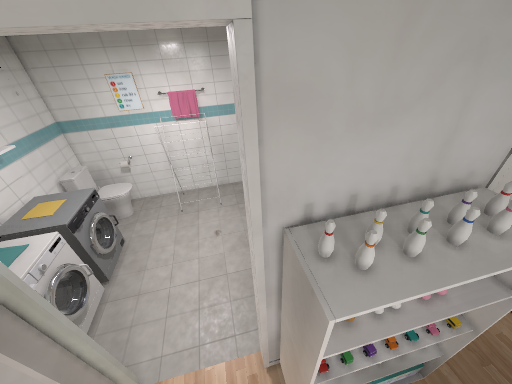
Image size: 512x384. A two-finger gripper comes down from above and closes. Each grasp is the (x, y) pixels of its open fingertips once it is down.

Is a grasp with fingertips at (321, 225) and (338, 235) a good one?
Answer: Yes

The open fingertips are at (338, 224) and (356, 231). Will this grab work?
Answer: No

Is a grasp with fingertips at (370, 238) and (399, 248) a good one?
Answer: No

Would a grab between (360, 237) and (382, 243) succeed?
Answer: Yes

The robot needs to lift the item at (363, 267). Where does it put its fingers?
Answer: [[357, 236], [384, 247]]

